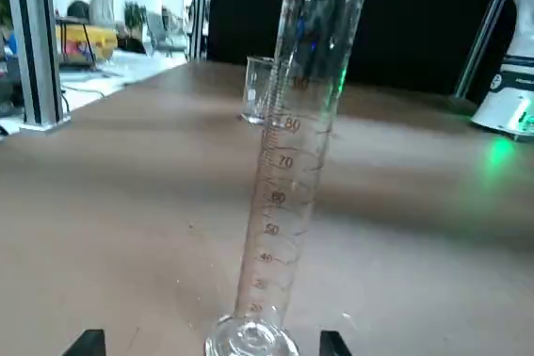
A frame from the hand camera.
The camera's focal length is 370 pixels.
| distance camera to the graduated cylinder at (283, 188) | 17 cm |
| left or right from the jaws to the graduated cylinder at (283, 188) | right |
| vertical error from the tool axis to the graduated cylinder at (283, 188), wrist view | 6 cm up |
